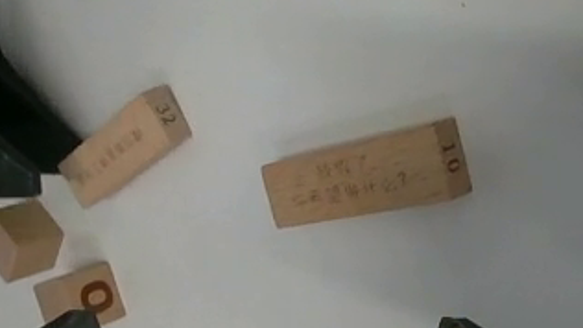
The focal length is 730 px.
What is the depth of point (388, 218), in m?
0.254
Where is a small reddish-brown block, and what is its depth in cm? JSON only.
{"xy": [23, 236], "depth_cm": 38.3}
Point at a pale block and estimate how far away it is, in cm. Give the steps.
Pixel: (416, 164)
Edge pixels: (357, 140), (374, 211)
Size in the image = sqrt((374 - 357)^2 + (211 - 140)^2) = 73 px
Physical size ≈ 2.4 cm
Distance = focal length * physical size / size in the image = 730 * 2.4 / 73 = 24.0 cm
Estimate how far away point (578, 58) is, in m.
0.199
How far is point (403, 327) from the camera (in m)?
0.261
